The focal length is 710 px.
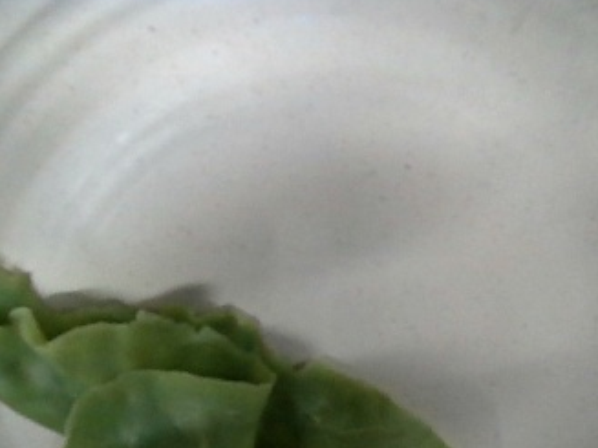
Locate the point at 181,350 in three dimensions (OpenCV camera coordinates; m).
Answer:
(-0.021, 0.023, 0.128)

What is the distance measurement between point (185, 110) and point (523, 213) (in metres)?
0.06

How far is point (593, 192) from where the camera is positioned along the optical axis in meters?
0.12

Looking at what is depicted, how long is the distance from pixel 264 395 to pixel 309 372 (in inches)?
0.43

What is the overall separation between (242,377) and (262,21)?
6.2 cm

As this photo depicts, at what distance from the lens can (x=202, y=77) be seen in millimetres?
121

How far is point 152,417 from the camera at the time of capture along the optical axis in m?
0.12

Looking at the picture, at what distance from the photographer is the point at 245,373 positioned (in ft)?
0.42

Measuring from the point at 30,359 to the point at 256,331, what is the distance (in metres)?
0.04

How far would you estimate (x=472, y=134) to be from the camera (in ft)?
0.40

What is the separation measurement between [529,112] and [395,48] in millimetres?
25

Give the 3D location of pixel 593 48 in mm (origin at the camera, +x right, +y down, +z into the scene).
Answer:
(46, -28, 112)

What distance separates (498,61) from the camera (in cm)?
11.6

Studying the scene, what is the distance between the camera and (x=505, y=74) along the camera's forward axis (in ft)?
0.38

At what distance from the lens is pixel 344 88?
0.393ft

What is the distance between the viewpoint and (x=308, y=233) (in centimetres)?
12.8

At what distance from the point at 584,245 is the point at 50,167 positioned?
9.5 cm

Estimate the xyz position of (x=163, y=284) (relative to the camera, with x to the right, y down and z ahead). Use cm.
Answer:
(-2.5, 1.1, 13.2)
